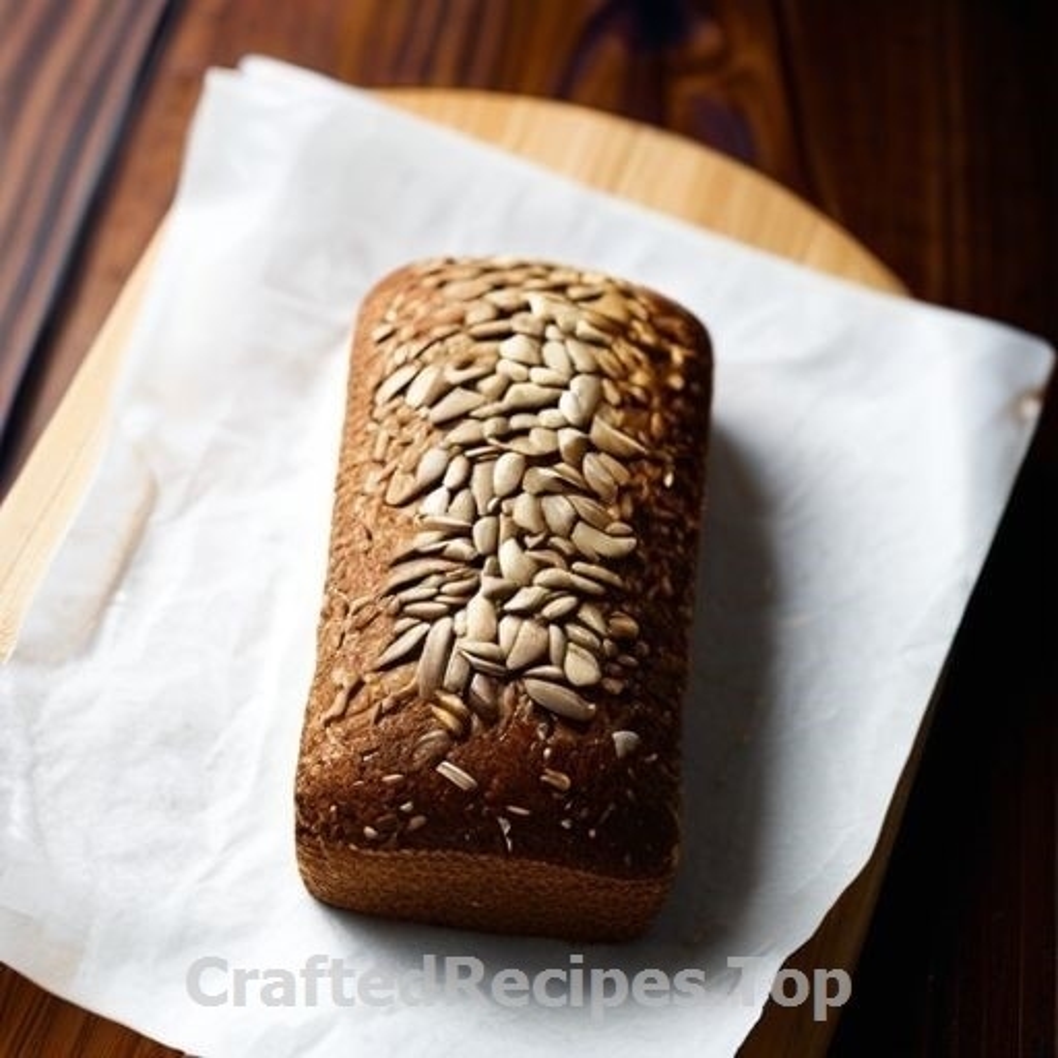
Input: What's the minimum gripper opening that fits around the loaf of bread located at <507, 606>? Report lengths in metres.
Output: 0.082 m
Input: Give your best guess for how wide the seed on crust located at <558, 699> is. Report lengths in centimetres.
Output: 0.6 cm
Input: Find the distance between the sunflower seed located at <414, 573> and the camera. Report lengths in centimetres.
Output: 63.7 cm
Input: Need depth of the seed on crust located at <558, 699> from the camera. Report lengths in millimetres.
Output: 623 mm
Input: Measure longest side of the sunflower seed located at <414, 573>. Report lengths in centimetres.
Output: 1.6 cm
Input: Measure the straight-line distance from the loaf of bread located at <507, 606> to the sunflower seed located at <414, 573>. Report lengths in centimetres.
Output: 2.3 cm
